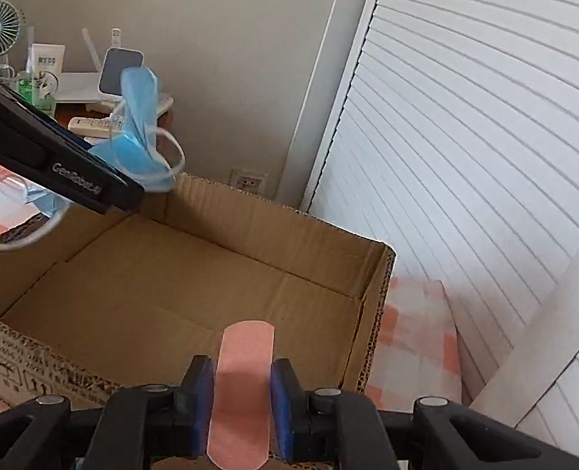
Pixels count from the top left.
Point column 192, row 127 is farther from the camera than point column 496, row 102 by 0.557 metres.
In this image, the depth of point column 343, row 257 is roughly 0.432 metres.
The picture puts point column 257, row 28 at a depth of 0.933 metres.
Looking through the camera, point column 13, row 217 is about 0.426 metres away.
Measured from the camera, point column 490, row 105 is 0.489 metres away.
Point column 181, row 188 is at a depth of 0.443 metres.
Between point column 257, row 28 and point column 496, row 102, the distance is 0.608 metres.
